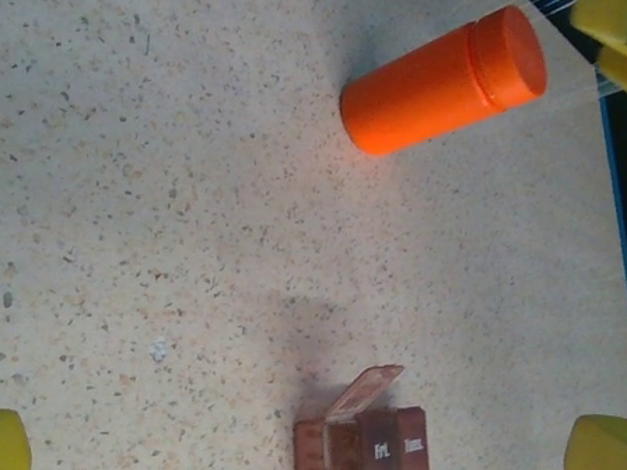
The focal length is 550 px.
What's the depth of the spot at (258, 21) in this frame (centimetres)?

about 31.1cm

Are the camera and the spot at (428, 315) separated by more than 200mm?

yep

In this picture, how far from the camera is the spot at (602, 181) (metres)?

about 0.704m

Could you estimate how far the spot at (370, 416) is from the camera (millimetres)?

about 282mm

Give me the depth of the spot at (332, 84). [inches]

about 13.7in

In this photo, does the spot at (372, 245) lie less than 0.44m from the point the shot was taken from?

yep

